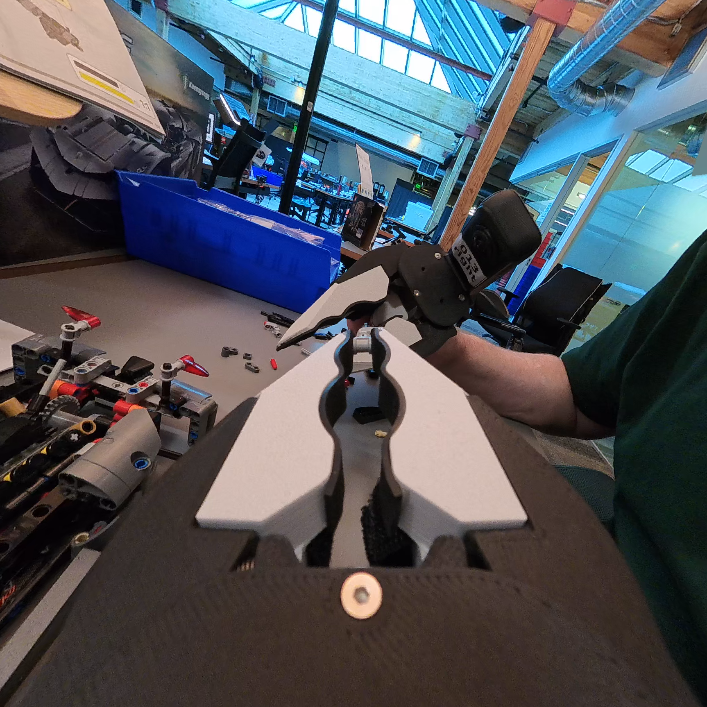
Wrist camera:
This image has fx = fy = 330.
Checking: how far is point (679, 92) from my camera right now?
113.5in.
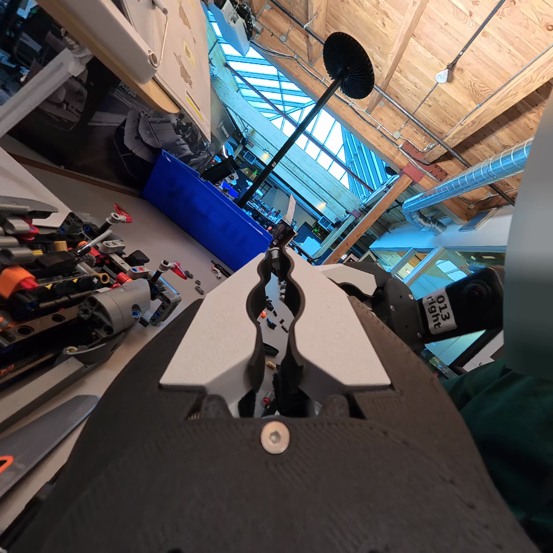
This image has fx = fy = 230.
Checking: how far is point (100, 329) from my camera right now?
5.2in.
